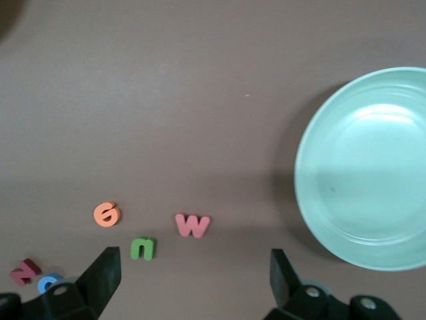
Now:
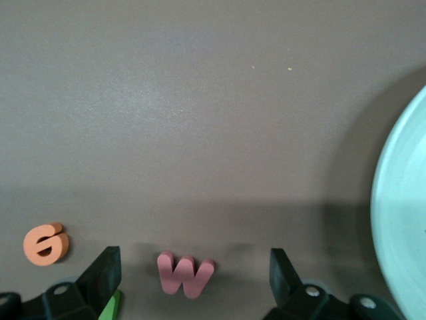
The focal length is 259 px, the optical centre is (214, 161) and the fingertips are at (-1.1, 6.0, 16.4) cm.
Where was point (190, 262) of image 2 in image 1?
[195, 217]
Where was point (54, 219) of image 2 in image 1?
[110, 198]
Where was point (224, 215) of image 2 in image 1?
[214, 187]
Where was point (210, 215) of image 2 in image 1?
[205, 188]
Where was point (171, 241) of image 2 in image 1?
[182, 205]
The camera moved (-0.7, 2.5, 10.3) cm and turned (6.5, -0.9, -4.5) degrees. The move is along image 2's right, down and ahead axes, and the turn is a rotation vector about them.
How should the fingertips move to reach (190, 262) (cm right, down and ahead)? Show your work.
Same point in image 1: (195, 217)
Lens distortion: small
Without the rotation = (195, 217) rotated by (-6.5, 0.9, 4.5) degrees = (193, 247)
Parallax in y = 247 − 262 = -15 px
Pixels from centre = 247 − 161 = 86 px
Depth = (focal length × move down − pixels from centre × move ahead) / parallax = (259 × 2.5 − 86 × 10.3) / (-15) = (647.5 − 885.8) / (-15) = -238.3 / (-15) = 15.9 cm
Right of the camera = (x − centre x) × depth / focal length = (190 − 214) × 15.9 / 259 = -1.5 cm
Down from the camera = (y − centre y) × depth / focal length = (262 − 161) × 15.9 / 259 = 6.2 cm
From the fingertips = (right, down, depth) − fingertips = (-1.5, 6.2, 15.9) − (-1.1, 6.0, 16.4) = (-0.4, 0.2, -0.5) cm
Between the fingers? yes
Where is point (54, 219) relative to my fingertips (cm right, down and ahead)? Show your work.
Same point in image 1: (110, 198)
Lens distortion: small
Without the rotation = (110, 198) rotated by (-6.5, 0.9, 4.5) degrees = (109, 220)
Parallax in x = 109 − 54 = 55 px
Pixels from centre = 109 − 214 = -105 px
Depth = (focal length × move right − pixels from centre × move ahead) / parallax = (259 × (-0.7) − (-105) × 10.3) / 55 = (-181.3 − (-1081.5)) / 55 = 900.2 / 55 = 16.4 cm
Right of the camera = (x − centre x) × depth / focal length = (54 − 214) × 16.4 / 259 = -10.1 cm
Down from the camera = (y − centre y) × depth / focal length = (219 − 161) × 16.4 / 259 = 3.7 cm
From the fingertips = (right, down, depth) − fingertips = (-10.1, 3.7, 16.4) − (-1.1, 6.0, 16.4) = (-9.0, -2.3, 0.0) cm
Between the fingers? no
